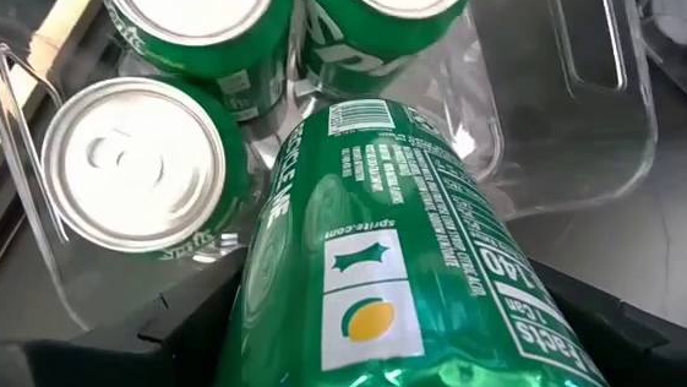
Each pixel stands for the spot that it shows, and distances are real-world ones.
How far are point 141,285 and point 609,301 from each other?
0.835ft

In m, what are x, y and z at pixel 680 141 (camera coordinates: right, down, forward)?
(0.267, -0.041, 0.311)

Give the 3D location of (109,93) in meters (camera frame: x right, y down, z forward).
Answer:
(-0.073, -0.031, 0.123)

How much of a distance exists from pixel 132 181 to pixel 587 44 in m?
0.22

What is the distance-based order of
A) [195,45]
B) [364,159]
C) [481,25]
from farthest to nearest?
[481,25] > [195,45] > [364,159]

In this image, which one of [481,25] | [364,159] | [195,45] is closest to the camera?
[364,159]

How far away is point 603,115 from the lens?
0.21 meters

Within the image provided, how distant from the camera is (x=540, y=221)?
29.5 centimetres

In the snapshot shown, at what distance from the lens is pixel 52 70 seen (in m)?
0.23

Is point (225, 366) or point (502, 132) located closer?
point (225, 366)

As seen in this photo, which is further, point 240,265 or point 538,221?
point 538,221

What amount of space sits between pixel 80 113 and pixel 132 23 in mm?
32

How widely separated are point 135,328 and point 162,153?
77 mm

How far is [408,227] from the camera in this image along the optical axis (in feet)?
0.22

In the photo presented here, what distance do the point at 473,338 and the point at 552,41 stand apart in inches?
9.45

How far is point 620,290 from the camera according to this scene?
0.31m

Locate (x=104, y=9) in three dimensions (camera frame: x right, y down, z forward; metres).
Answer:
(-0.144, -0.111, 0.238)

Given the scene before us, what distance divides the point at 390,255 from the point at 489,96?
25.4 cm

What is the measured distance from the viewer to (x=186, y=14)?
12.0 cm

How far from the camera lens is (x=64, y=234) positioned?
9.58 inches

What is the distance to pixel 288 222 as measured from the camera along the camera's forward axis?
0.08 m

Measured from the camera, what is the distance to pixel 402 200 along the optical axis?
7.4 centimetres

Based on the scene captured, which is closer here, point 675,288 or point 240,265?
point 240,265
